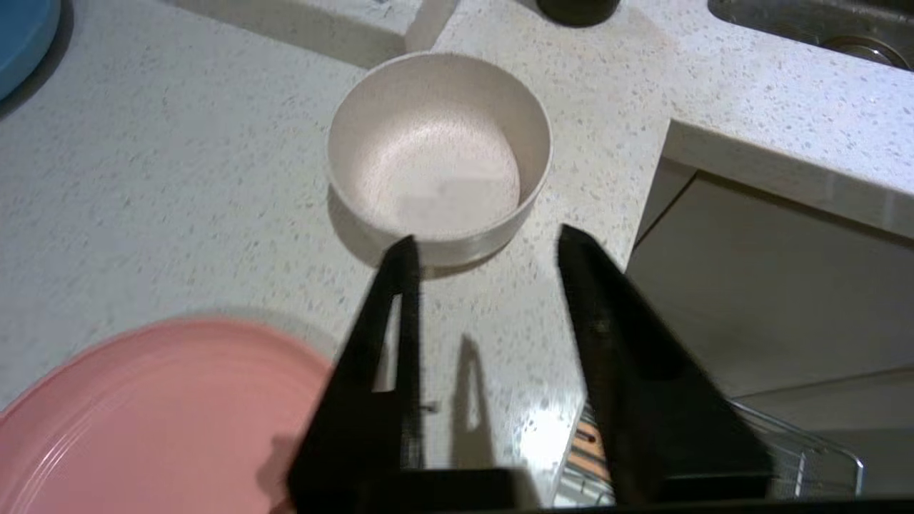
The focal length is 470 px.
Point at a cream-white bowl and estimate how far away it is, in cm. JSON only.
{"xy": [439, 153], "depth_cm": 26.7}
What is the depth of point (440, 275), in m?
0.248
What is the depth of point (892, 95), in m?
0.278
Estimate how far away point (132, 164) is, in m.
0.273
